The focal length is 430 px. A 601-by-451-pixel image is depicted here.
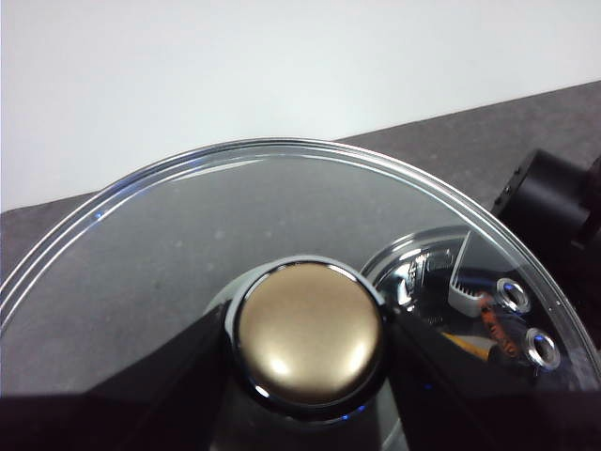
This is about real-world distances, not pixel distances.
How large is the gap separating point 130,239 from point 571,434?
0.164 meters

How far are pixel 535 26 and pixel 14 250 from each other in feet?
3.397

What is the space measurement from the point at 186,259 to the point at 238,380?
8.8cm

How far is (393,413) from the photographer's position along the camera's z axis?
0.405 feet

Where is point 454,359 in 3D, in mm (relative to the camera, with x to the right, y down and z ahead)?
(31, 28, 91)

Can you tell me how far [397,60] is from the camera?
0.801 m

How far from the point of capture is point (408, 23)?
2.499 ft

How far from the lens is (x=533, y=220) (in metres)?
0.266

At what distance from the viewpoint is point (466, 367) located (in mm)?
88

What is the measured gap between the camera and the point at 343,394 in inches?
3.84

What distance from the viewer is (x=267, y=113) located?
80.7cm

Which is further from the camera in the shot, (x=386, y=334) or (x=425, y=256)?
(x=425, y=256)

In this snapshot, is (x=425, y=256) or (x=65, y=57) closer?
(x=425, y=256)

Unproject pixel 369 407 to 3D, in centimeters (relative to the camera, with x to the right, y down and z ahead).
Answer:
(1.7, 5.0, 11.8)

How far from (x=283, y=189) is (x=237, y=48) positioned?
0.612 m

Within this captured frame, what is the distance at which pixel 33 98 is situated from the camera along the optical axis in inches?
27.70

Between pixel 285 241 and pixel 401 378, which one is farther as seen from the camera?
pixel 285 241

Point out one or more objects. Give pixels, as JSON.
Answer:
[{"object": "glass lid", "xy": [170, 244]}]
